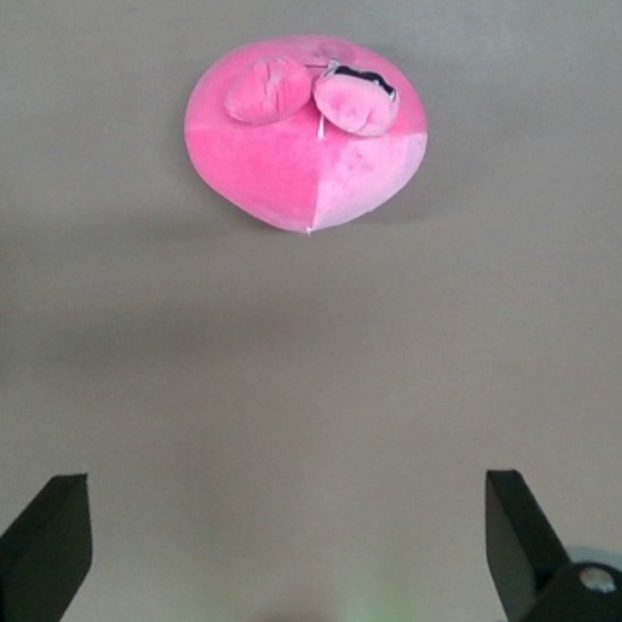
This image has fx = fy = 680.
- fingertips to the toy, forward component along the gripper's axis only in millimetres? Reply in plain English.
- About 295 millimeters.
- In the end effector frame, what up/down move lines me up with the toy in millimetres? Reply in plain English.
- Approximately 98 millimeters up.
